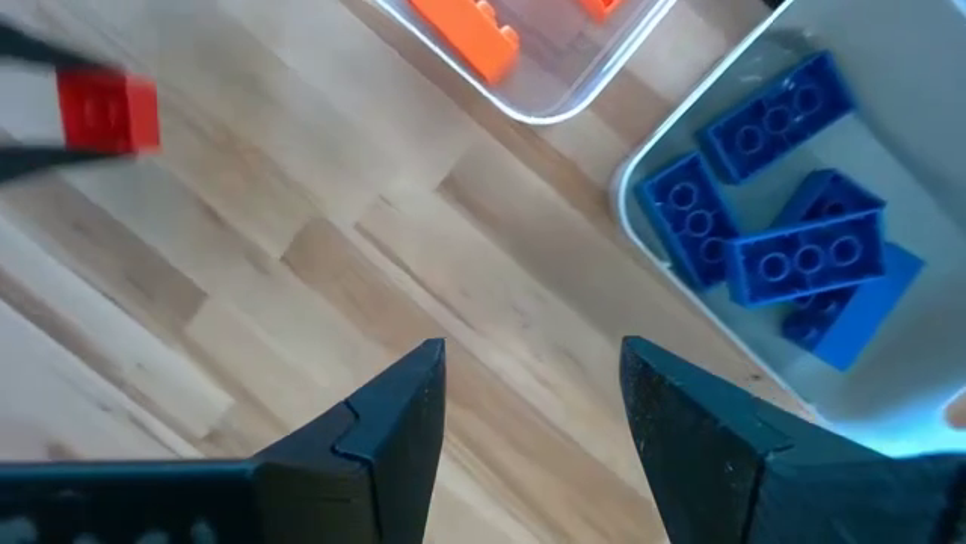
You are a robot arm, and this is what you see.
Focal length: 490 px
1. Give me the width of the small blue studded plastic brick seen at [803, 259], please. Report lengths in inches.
1.3 inches or so.
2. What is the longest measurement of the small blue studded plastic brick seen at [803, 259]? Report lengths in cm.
It measures roughly 6.9 centimeters.
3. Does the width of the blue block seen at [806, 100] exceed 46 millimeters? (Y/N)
N
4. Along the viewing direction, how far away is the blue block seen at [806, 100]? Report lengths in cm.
The blue block seen at [806, 100] sits about 24.2 centimeters away.
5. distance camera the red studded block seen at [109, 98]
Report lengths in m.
The camera is 0.222 meters from the red studded block seen at [109, 98].
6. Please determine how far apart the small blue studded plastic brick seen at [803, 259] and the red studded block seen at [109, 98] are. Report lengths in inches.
Approximately 13.1 inches.
